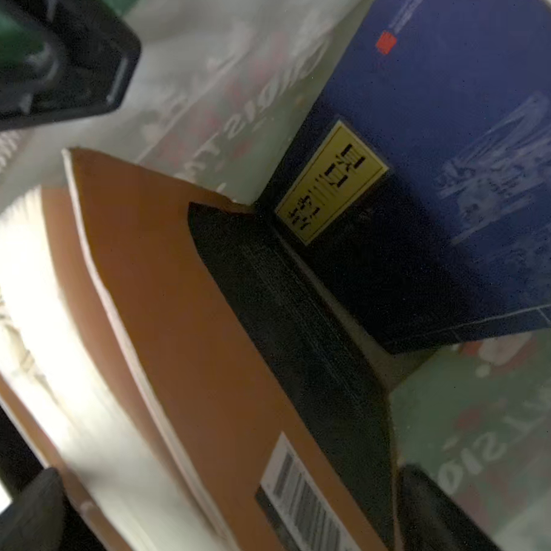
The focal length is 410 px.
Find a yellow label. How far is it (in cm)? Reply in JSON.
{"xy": [343, 169], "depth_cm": 20.0}
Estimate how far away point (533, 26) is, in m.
0.115
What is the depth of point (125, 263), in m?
0.093
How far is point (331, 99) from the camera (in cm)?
18.0
